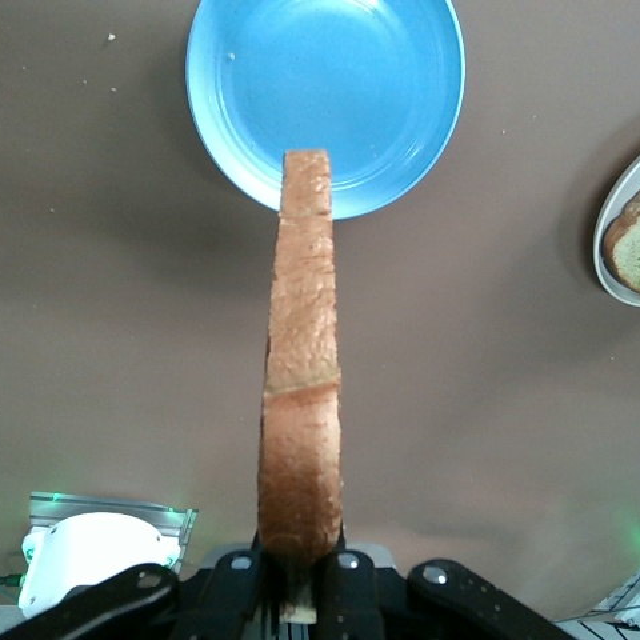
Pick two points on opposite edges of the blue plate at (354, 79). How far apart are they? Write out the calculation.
True size ≈ 19.5 cm
Opposite edges: (191, 109), (459, 109)
Size in pixels = 459 - 191 = 268 px
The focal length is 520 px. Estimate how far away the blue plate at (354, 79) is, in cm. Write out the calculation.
Distance from the camera = focal length · true size / size in pixels = 520 · 19.5 / 268 = 37.8 cm
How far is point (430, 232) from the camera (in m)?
0.472
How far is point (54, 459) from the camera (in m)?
0.573
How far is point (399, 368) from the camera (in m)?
0.567
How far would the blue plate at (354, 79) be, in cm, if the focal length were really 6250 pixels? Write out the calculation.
Distance from the camera = focal length · true size / size in pixels = 6250 · 19.5 / 268 = 454.8 cm
